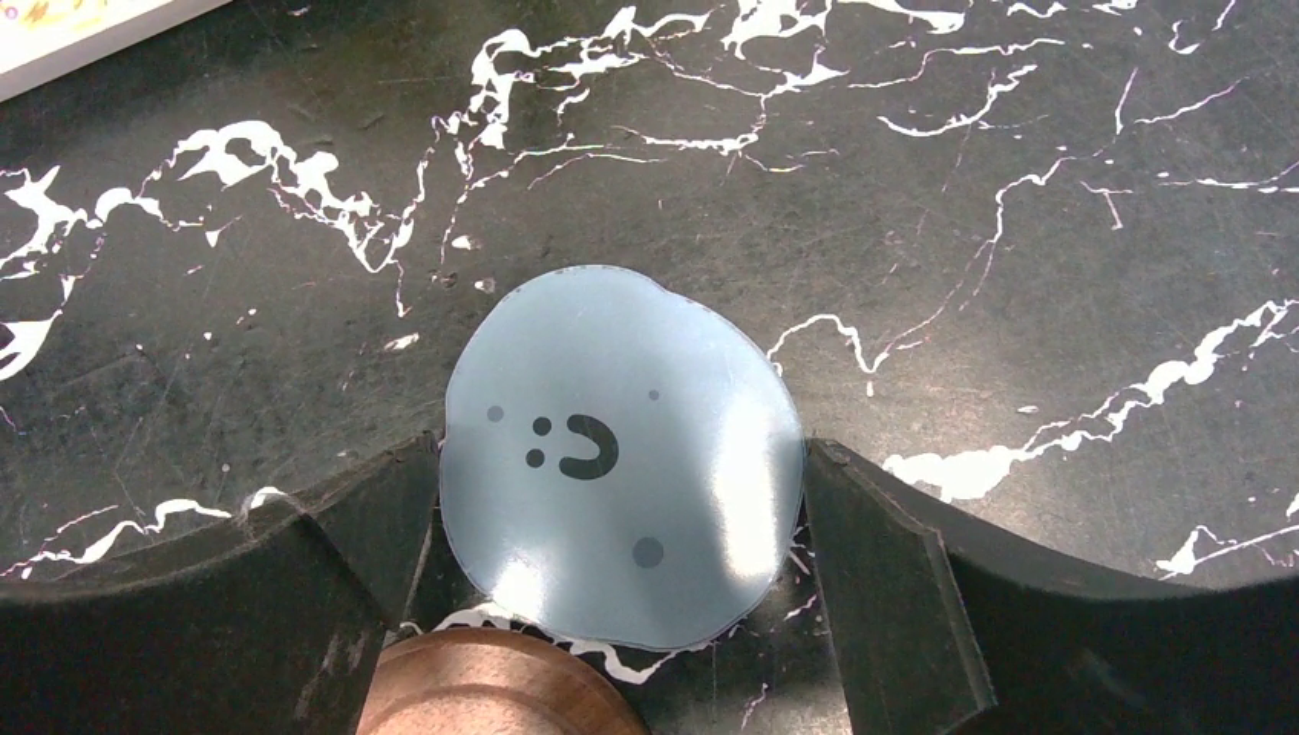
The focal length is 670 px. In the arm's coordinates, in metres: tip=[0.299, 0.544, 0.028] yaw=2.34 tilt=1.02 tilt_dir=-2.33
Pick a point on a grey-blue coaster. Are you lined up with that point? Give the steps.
Grey-blue coaster: at (624, 444)
Spot straight below the gripper: (616, 453)
Gap right in the image ≈ 0.002 m
Gap up in the image ≈ 0.002 m
Image right, in the arm's axes = (cos(yaw), sin(yaw)) = (cos(2.34), sin(2.34)) = (-0.696, 0.718)
Image up, in the arm's axes = (-sin(yaw), cos(yaw)) = (-0.718, -0.696)
Move = gap right × image right + gap up × image up = 0.002 × (-0.696, 0.718) + 0.002 × (-0.718, -0.696) = (-0.003, 0.000) m
Goal = tip + move = (0.299, 0.544) + (-0.003, 0.000) = (0.296, 0.544) m
Length of the move = √((-0.003)² + 0.000²) = 0.003 m
Lined up (within 0.02 m)? 0.003 < 0.02, so yes
